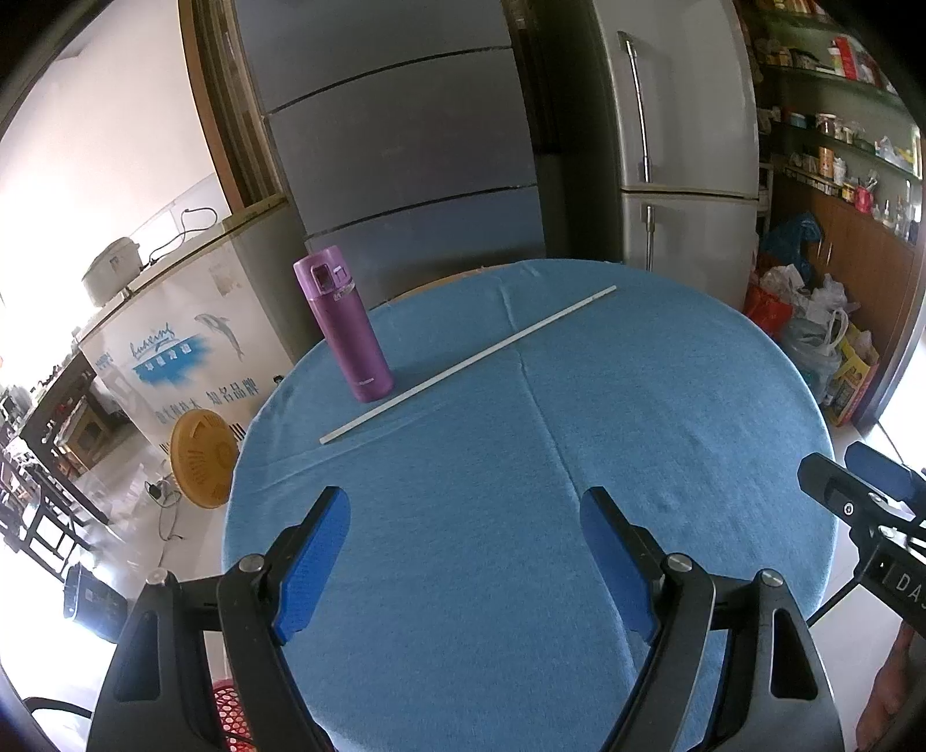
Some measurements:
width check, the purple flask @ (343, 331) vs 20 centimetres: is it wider nope
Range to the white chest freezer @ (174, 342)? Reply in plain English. Approximately 93.6 centimetres.
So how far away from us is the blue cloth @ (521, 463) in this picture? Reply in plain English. That's 38.1 centimetres.
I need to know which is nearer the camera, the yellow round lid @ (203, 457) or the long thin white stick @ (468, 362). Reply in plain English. It's the long thin white stick.
